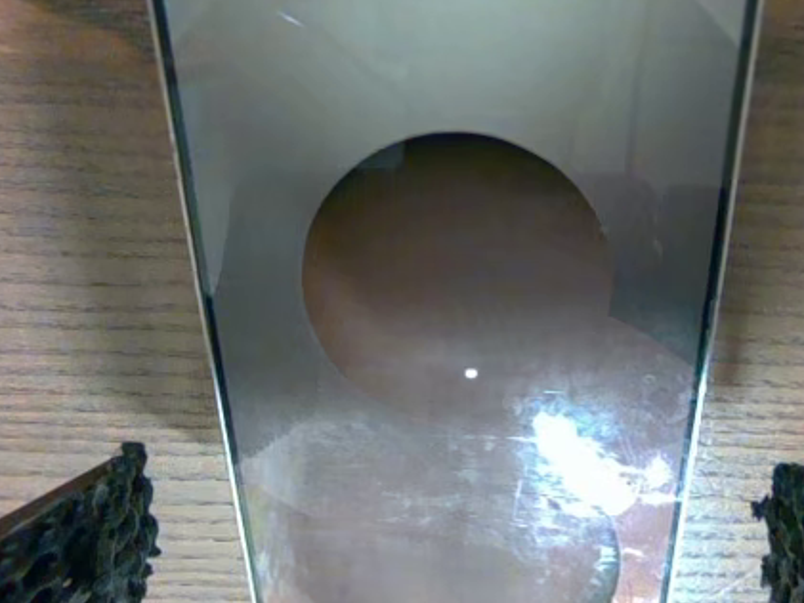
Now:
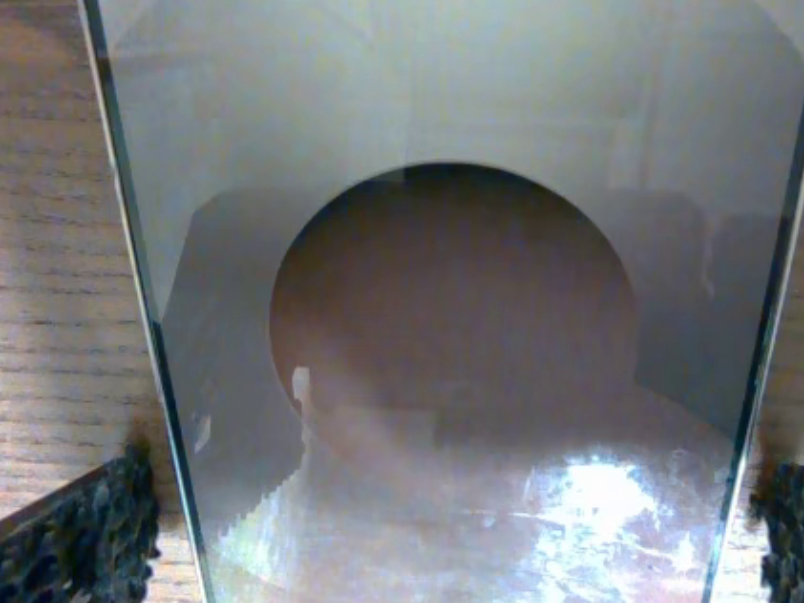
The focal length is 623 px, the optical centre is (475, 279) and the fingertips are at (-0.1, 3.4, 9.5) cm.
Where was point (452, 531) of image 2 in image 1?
[458, 456]
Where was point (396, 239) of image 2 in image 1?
[406, 202]
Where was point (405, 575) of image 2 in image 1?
[417, 498]
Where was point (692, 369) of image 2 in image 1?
[656, 304]
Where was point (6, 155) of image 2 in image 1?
[75, 137]
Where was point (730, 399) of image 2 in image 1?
[689, 330]
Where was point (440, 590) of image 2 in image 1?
[447, 512]
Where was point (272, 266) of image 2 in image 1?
[304, 222]
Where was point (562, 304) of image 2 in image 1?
[547, 254]
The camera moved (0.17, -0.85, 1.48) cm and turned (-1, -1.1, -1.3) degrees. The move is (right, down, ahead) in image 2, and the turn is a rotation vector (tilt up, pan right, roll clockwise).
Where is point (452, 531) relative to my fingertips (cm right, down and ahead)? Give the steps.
In image 1: (458, 456)
Lens distortion: small
Without the rotation = (458, 456) rotated by (1, 1.1, 1.3) degrees = (466, 444)
Disparity in y = 444 - 531 = -87 px
Pixels from centre = 444 - 279 = 165 px
Depth = (focal length · move down - pixels from centre · move ahead) / disparity = (623 · (-0.85) - 165 · 1.48) / (-87) = (-529.55 - 244.2) / (-87) = -773.75 / (-87) = 8.9 cm
Right of the camera = (x - centre x) · depth / focal length = (452 - 475) · 8.9 / 623 = -0.3 cm
Down from the camera = (y - centre y) · depth / focal length = (531 - 279) · 8.9 / 623 = 3.6 cm
From the fingertips = (right, down, depth) - fingertips = (-0.3, 3.6, 8.9) - (-0.1, 3.4, 9.5) = (-0.2, 0.2, -0.6) cm
Between the fingers? yes
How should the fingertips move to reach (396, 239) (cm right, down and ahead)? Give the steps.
In image 1: (406, 202)
Lens distortion: small
Without the rotation = (406, 202) rotated by (1, 1.1, 1.3) degrees = (420, 190)
Disparity in y = 190 - 239 = -49 px
Pixels from centre = 190 - 279 = -89 px
Depth = (focal length · move down - pixels from centre · move ahead) / disparity = (623 · (-0.85) - (-89) · 1.48) / (-49) = (-529.55 - (-131.72)) / (-49) = -397.83 / (-49) = 8.1 cm
Right of the camera = (x - centre x) · depth / focal length = (396 - 475) · 8.1 / 623 = -1.0 cm
Down from the camera = (y - centre y) · depth / focal length = (239 - 279) · 8.1 / 623 = -0.5 cm
From the fingertips = (right, down, depth) - fingertips = (-1.0, -0.5, 8.1) - (-0.1, 3.4, 9.5) = (-0.9, -3.9, -1.4) cm
Between the fingers? no
